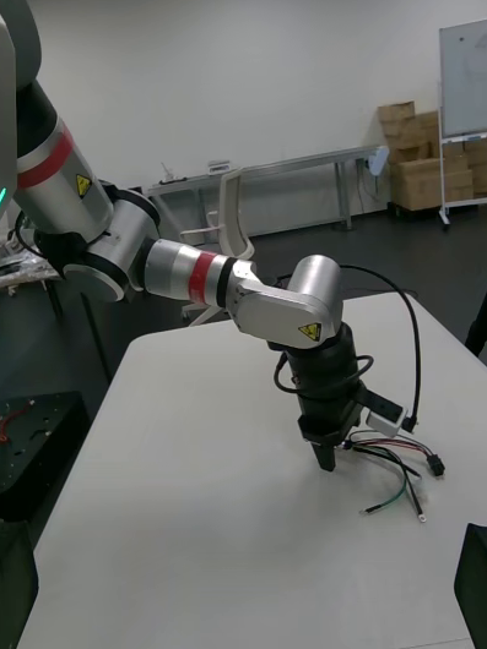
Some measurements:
viewer distance to the surface at (373,326): 3.6 feet.
extra depth of the surface at (297,104) over the surface at (459,101): 2.6 feet.
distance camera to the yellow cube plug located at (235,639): Can't see any yellow cube plug.
direct distance the surface at (297,207)–the small black plug located at (434,468): 15.8 feet.
